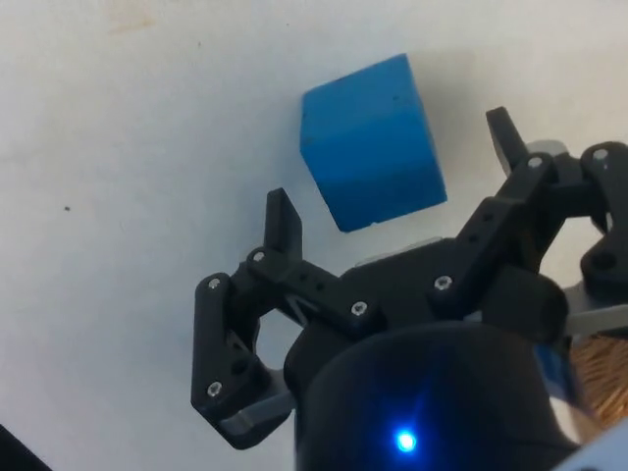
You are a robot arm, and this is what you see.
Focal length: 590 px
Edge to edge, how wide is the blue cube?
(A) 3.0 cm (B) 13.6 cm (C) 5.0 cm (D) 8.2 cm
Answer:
(C) 5.0 cm
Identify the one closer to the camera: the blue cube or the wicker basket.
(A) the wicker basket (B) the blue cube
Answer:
(B) the blue cube
